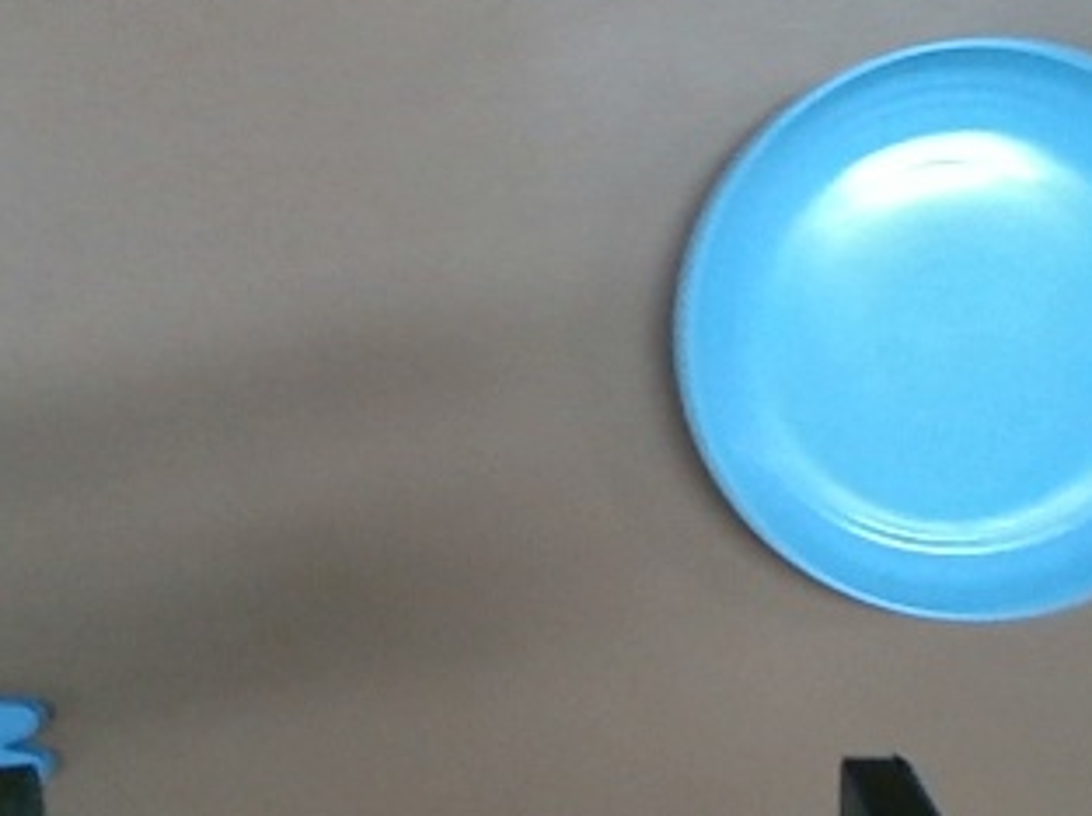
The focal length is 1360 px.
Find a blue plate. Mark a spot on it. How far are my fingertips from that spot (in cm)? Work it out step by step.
Where the fingertips would meet: pixel (446, 779), depth ≈ 16.4 cm
Blue plate: pixel (982, 326), depth ≈ 47.0 cm
Forward = object depth − fingertip depth = 47.0 − 16.4 = 30.6 cm
Right of the fingertips ≈ 16.7 cm
Down from the fingertips ≈ -4.6 cm
Total distance = √(forward² + right² + down²) = √(30.6² + 16.7² + (-4.6)²) = 35.2 cm
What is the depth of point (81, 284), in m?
0.489
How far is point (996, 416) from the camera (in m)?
0.472
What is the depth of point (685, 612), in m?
0.489
